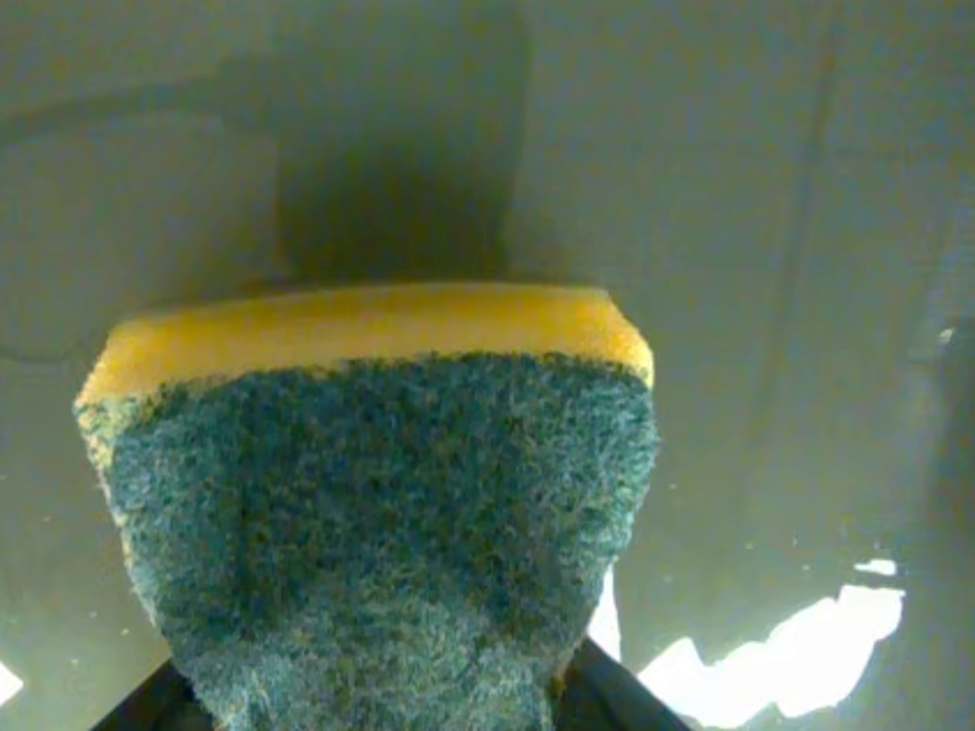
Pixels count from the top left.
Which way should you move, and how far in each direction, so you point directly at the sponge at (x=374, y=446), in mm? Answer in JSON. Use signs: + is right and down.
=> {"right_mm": -1, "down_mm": -40}
